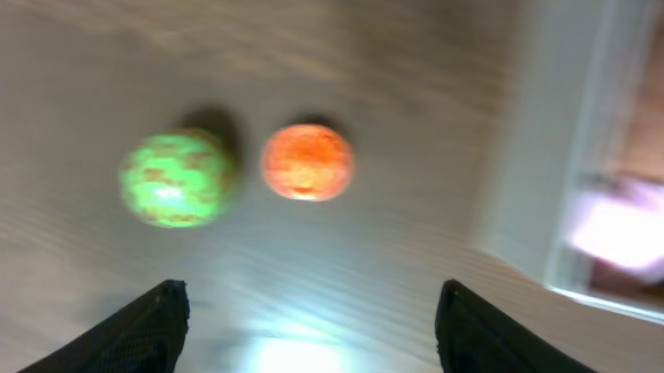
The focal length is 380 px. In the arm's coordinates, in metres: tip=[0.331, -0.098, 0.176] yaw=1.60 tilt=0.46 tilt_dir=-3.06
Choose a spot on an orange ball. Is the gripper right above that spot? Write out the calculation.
Orange ball: at (308, 157)
Spot straight below the gripper: (310, 215)
Error right in the image ≈ -0.002 m
Error up in the image ≈ 0.042 m
Image right, in the arm's axes = (cos(yaw), sin(yaw)) = (cos(1.60), sin(1.60)) = (-0.029, 1.000)
Image up, in the arm's axes = (-sin(yaw), cos(yaw)) = (-1.000, -0.029)
Move = error right · image right + error up · image up = -0.002 · (-0.029, 1.000) + 0.042 · (-1.000, -0.029) = (-0.042, -0.003) m
New position = tip + move = (0.331, -0.098) + (-0.042, -0.003) = (0.289, -0.101) m
Length of the move = √((-0.042)² + (-0.003)²) = 0.042 m
Lined up (within 0.02 m)? 0.042 ≥ 0.02, so no
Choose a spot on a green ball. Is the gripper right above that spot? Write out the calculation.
Green ball: at (178, 172)
Spot straight below the gripper: (310, 215)
Error right in the image ≈ -0.077 m
Error up in the image ≈ 0.031 m
Image right, in the arm's axes = (cos(yaw), sin(yaw)) = (cos(1.60), sin(1.60)) = (-0.029, 1.000)
Image up, in the arm's axes = (-sin(yaw), cos(yaw)) = (-1.000, -0.029)
Move = error right · image right + error up · image up = -0.077 · (-0.029, 1.000) + 0.031 · (-1.000, -0.029) = (-0.029, -0.078) m
New position = tip + move = (0.331, -0.098) + (-0.029, -0.078) = (0.302, -0.176) m
Length of the move = √((-0.029)² + (-0.078)²) = 0.083 m
Lined up (within 0.02 m)? 0.083 ≥ 0.02, so no
